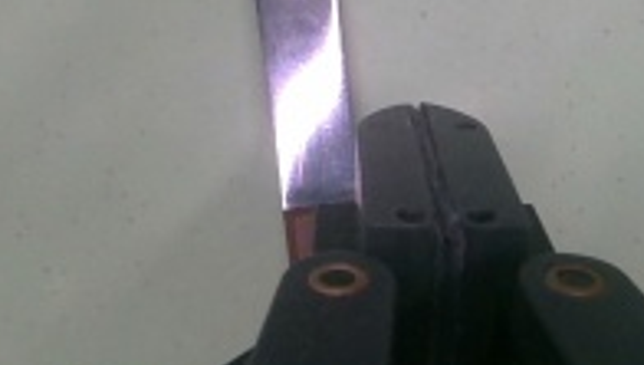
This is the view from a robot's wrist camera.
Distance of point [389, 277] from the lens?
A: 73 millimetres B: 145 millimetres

A: 73 millimetres

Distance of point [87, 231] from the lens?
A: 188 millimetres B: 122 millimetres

B: 122 millimetres

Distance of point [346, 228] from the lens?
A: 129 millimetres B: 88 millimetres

B: 88 millimetres

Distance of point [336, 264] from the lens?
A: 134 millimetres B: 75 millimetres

B: 75 millimetres

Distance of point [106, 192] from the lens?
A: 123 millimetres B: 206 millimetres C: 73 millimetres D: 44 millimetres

A: 123 millimetres

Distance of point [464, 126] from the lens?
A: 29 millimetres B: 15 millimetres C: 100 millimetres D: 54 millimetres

C: 100 millimetres

